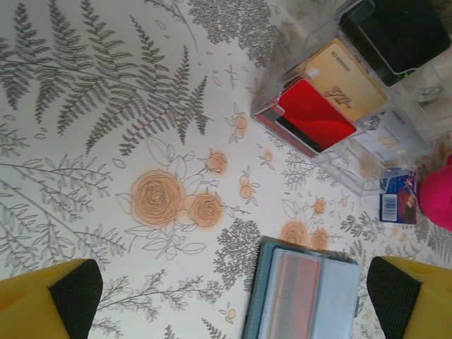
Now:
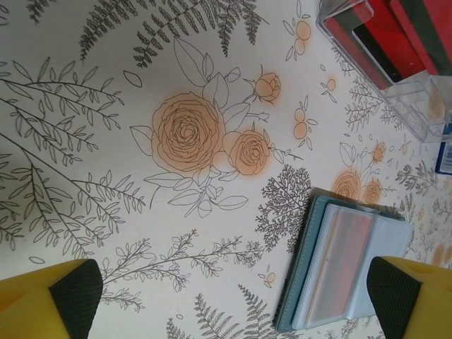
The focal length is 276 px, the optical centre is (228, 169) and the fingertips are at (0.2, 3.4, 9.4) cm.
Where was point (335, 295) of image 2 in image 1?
[292, 331]
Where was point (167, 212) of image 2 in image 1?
[141, 255]
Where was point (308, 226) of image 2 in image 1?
[260, 267]
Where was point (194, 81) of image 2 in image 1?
[161, 162]
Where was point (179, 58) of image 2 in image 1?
[150, 148]
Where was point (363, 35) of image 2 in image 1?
[284, 123]
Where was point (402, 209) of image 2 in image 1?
[353, 254]
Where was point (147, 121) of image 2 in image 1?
[128, 190]
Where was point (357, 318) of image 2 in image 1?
out of view
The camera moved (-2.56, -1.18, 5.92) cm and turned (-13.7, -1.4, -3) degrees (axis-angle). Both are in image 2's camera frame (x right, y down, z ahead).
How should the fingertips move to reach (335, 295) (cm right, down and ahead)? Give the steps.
In image 1: (292, 331)
Lens distortion: small
Without the rotation = (292, 331) rotated by (13.7, 1.4, 3) degrees = (286, 255)
Shift in x = 286 - 335 = -49 px
Pixels from centre = 286 - 228 = 58 px
Depth = (focal length * move right - pixels from centre * move ahead) / shift = (276 * (-2.56) - 58 * 5.92) / (-49) = (-706.56 - 343.36) / (-49) = -1049.92 / (-49) = 21.4 cm
Right of the camera = (x - centre x) * depth / focal length = (335 - 228) * 21.4 / 276 = 8.3 cm
Down from the camera = (y - centre y) * depth / focal length = (295 - 169) * 21.4 / 276 = 9.8 cm
Offset = (right, down, depth) - fingertips = (8.3, 9.8, 21.4) - (0.2, 3.4, 9.4) = (8.1, 6.4, 12.0) cm
Between the fingers? no
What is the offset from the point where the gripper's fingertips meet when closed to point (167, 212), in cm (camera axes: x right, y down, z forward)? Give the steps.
In image 1: (141, 255)
Lens distortion: small
Without the rotation = (141, 255) rotated by (13.7, 1.4, 3) degrees = (149, 182)
Shift in y = 182 - 212 = -30 px
Pixels from centre = 182 - 169 = 13 px
Depth = (focal length * move down - pixels from centre * move ahead) / shift = (276 * (-1.18) - 13 * 5.92) / (-30) = (-325.68 - 76.96) / (-30) = -402.64 / (-30) = 13.4 cm
Right of the camera = (x - centre x) * depth / focal length = (167 - 228) * 13.4 / 276 = -3.0 cm
Down from the camera = (y - centre y) * depth / focal length = (212 - 169) * 13.4 / 276 = 2.1 cm
Offset = (right, down, depth) - fingertips = (-3.0, 2.1, 13.4) - (0.2, 3.4, 9.4) = (-3.2, -1.3, 4.0) cm
Between the fingers? no
